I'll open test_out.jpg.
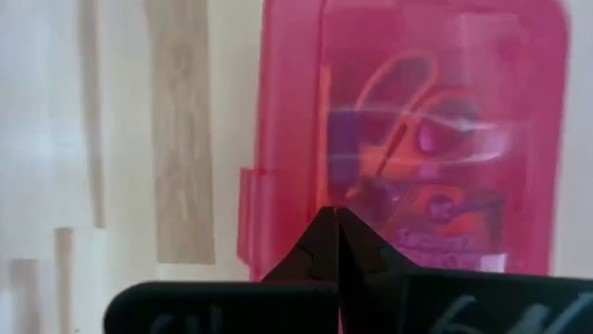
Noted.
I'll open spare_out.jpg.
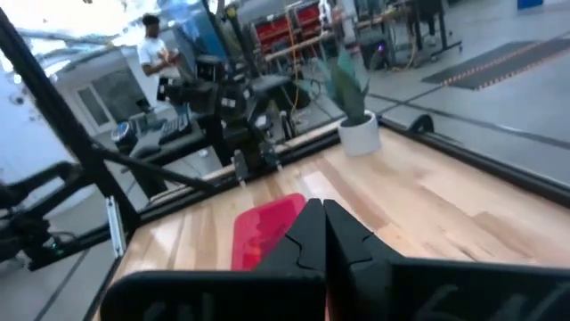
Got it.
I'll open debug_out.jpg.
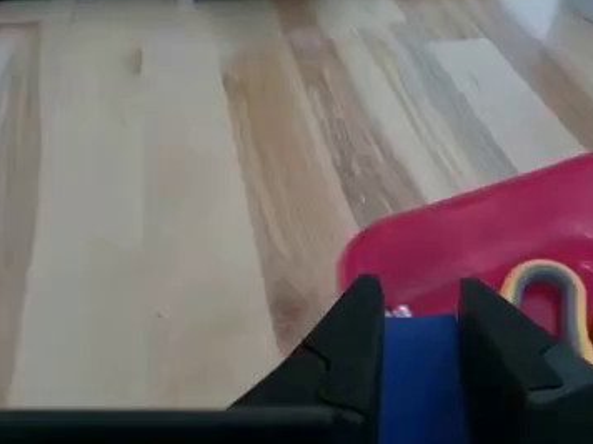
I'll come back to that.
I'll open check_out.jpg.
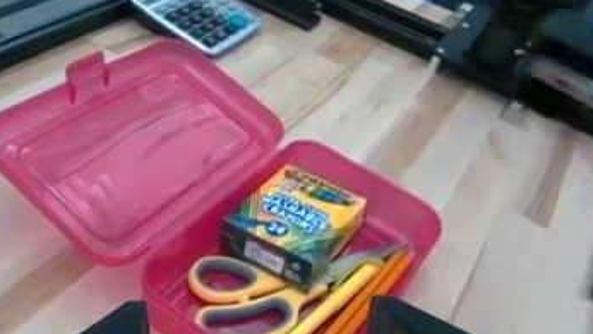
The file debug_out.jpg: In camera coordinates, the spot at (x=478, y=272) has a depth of 214 mm.
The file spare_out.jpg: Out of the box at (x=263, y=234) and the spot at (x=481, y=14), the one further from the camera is the spot at (x=481, y=14).
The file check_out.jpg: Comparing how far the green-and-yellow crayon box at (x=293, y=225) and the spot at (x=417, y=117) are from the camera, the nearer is the green-and-yellow crayon box at (x=293, y=225).
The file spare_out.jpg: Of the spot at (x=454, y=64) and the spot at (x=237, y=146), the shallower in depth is the spot at (x=237, y=146).
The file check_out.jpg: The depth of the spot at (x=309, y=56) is 683 mm.
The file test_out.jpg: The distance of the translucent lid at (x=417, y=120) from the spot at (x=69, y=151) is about 265 mm.
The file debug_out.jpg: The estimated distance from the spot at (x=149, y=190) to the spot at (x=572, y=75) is 259 mm.
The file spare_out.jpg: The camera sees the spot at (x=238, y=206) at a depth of 676 mm.
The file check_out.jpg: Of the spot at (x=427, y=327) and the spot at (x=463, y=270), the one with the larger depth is the spot at (x=463, y=270).
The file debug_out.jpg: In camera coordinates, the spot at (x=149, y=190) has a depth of 251 mm.
